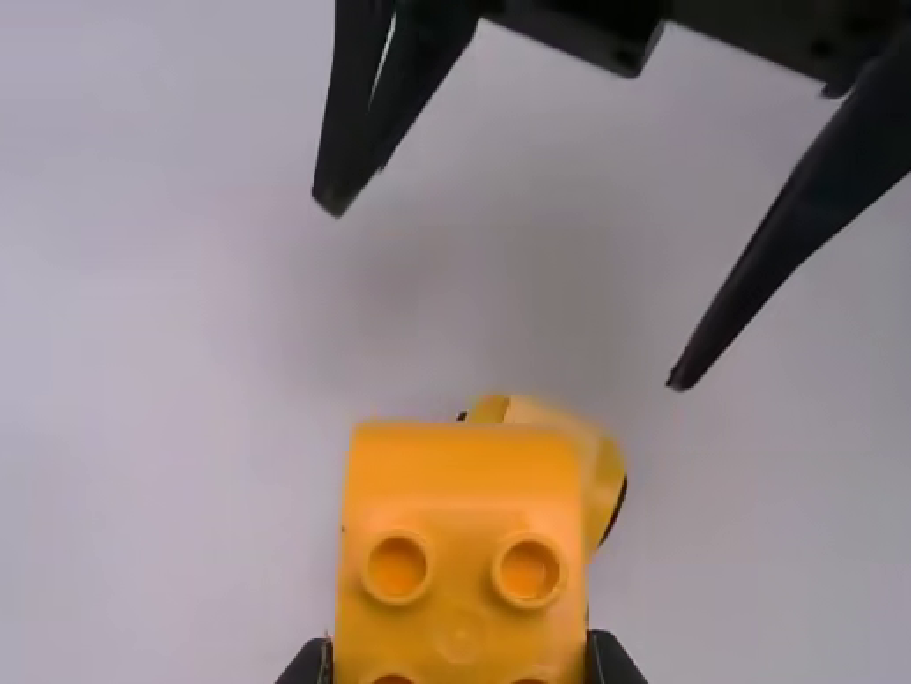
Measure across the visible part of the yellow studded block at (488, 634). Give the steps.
Physical size ≈ 3.1 cm
Opposite edges: (335, 634), (585, 634)
Size in pixels = 585 - 335 = 250 px
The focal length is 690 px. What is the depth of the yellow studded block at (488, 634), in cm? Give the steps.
Depth = focal length × physical size / size in pixels = 690 × 3.1 / 250 = 8.6 cm
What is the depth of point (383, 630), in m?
0.085
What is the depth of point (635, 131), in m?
0.333
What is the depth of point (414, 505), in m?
0.089
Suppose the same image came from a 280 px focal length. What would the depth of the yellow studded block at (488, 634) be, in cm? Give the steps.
Depth = focal length × physical size / size in pixels = 280 × 3.1 / 250 = 3.5 cm
